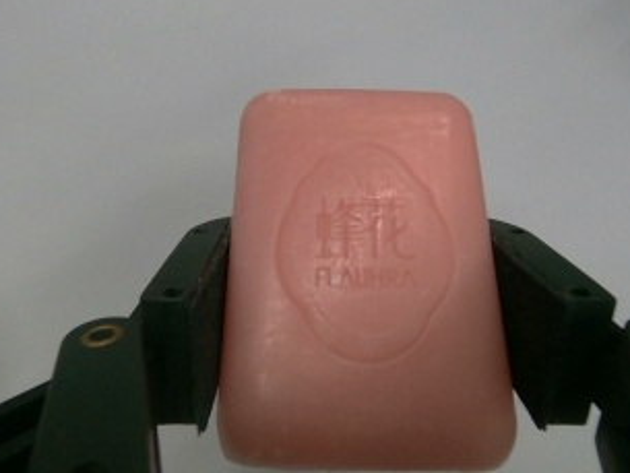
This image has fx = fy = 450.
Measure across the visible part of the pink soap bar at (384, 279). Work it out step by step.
Physical span ≈ 4.8 cm
Edge pixels: (230, 279), (494, 279)
Span in pixels = 494 - 230 = 264 px
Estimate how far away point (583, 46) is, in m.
0.255
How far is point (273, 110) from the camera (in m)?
0.088
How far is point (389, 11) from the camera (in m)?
0.255
